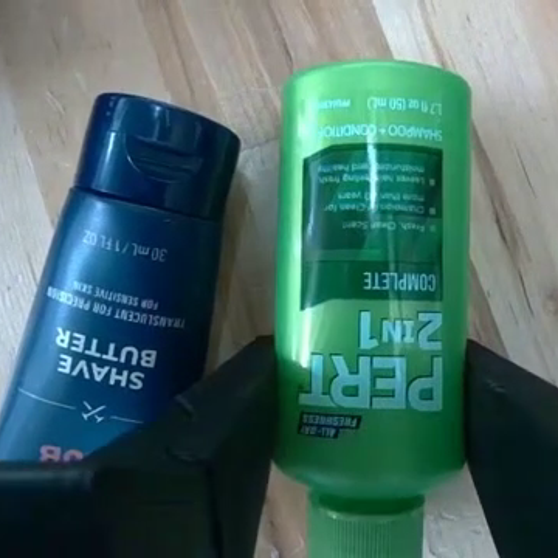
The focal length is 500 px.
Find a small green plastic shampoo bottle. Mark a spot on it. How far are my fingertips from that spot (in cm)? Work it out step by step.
Where the fingertips would meet: at (367, 371), depth ≈ 11.0 cm
Small green plastic shampoo bottle: at (363, 265), depth ≈ 8.8 cm
Ahead = object depth - fingertip depth = 8.8 - 11.0 = -2.2 cm
Right of the fingertips ≈ -0.3 cm
Down from the fingertips ≈ -2.2 cm
Distance = sqrt(ahead^2 + right^2 + down^2) = sqrt((-2.2)^2 + (-0.3)^2 + (-2.2)^2) = 3.1 cm
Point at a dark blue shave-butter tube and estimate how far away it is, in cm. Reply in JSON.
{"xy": [117, 295], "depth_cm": 8.9}
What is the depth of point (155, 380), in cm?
9.3
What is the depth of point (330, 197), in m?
0.090
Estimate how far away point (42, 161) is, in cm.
11.4
